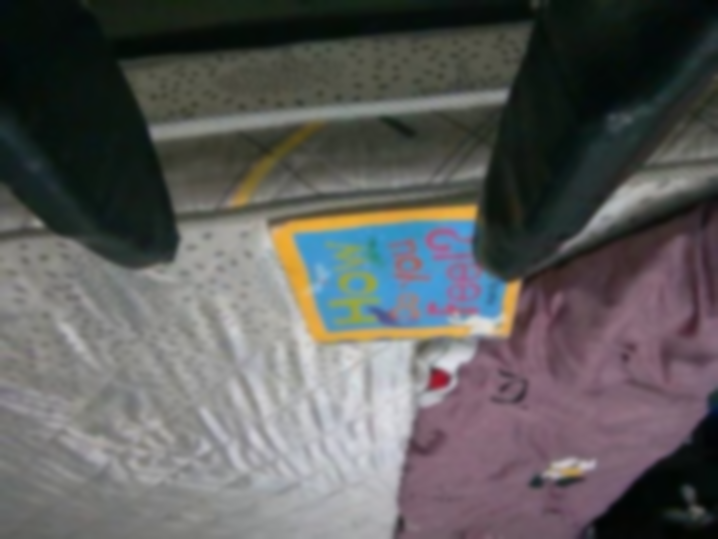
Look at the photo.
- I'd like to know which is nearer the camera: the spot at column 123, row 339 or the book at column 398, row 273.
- the book at column 398, row 273
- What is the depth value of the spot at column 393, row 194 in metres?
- 0.317 metres
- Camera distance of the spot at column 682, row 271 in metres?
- 0.321 metres
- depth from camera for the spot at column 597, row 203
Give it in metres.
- 0.066 metres
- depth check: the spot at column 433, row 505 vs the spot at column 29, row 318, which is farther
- the spot at column 433, row 505
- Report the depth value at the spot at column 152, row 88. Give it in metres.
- 0.380 metres
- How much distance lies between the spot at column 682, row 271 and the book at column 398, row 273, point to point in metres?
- 0.201 metres
